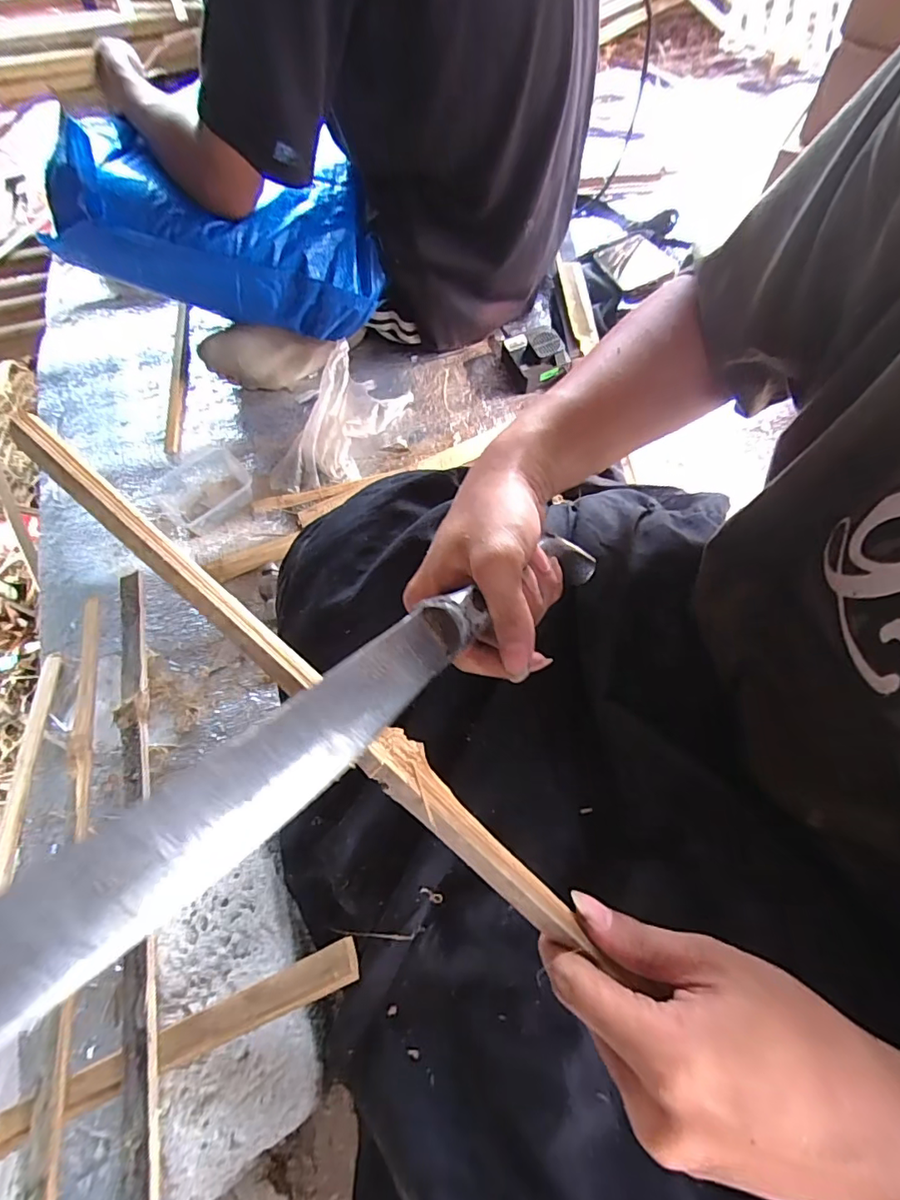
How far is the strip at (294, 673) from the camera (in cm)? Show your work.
Endpoints: (14, 415), (585, 936)
Real size ≈ 35.9 cm
Apparent size = √((585 − 14)² + (936 − 415)²) = 773 px
Focal length ≈ 520 px
Distance from the camera = focal length × real size ÷ apparent size = 520 × 35.9 ÷ 773 = 24.2 cm
